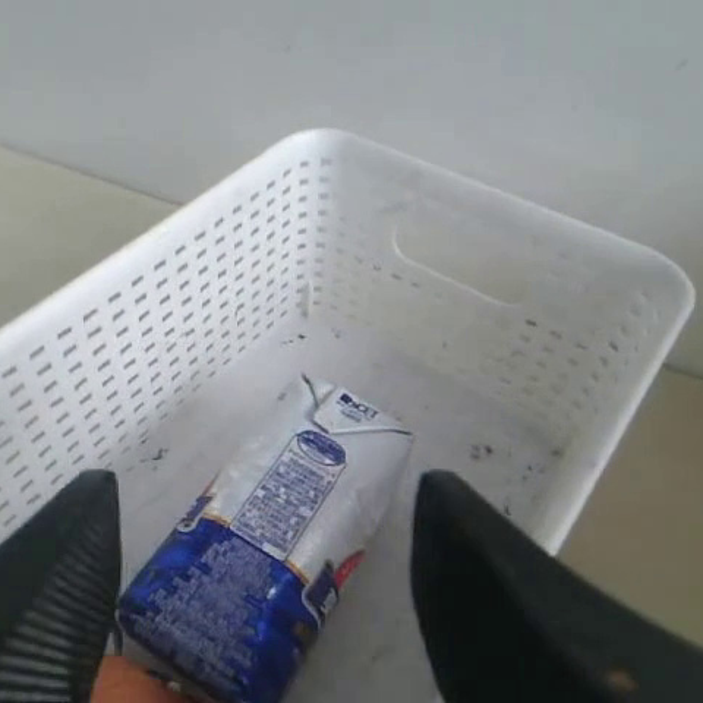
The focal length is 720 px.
Relative to the gripper's current aim, how far over and up or down is the milk carton at pixel x=267, y=551? Tell me briefly.
Answer: Correction is 0.0 cm to the left and 5.2 cm down.
Looking down the gripper's axis, how far ahead of the tips is the milk carton at pixel x=267, y=551? Tell me briefly.
Answer: 5.9 cm in the pointing direction.
